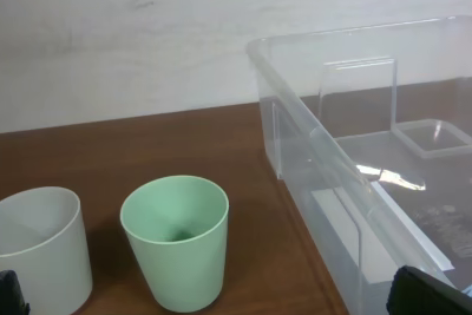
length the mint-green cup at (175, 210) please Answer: 10.1 cm
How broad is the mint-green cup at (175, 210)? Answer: 6.5 cm
